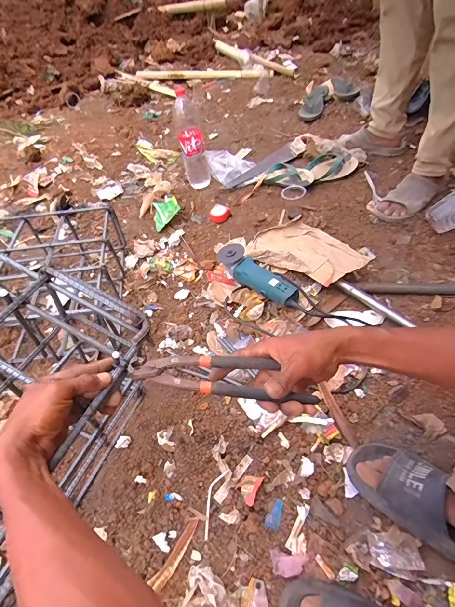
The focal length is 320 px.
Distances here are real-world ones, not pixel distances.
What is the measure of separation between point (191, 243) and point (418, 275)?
653 mm

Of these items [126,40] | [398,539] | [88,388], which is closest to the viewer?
[88,388]

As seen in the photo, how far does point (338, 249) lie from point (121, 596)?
2.736 feet

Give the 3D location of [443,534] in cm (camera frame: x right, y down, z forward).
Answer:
(32.0, 34.3, 47.1)

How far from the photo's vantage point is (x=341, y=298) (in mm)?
799

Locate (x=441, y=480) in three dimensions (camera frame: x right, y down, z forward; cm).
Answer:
(32.2, 26.7, 48.0)

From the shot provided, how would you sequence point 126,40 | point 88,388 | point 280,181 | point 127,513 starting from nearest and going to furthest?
point 88,388, point 127,513, point 280,181, point 126,40

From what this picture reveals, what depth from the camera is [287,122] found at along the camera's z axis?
1.457 m

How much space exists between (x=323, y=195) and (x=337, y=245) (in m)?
0.305

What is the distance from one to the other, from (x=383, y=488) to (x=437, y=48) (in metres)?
0.962

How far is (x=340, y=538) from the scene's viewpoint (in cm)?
51.8

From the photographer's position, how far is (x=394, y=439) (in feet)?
1.997

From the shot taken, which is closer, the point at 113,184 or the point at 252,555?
the point at 252,555

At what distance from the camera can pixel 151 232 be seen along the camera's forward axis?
1.084 metres

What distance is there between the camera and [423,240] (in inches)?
36.75

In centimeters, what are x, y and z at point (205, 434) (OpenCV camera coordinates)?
(-4.6, 26.6, 64.6)

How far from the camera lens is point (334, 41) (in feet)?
6.653

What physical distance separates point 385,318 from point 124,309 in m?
0.612

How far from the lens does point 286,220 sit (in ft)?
3.413

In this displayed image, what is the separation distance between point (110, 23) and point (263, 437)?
2.723 meters

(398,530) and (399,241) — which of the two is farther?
(399,241)

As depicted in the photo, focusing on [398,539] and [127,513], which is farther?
[127,513]

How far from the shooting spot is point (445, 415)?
628 millimetres
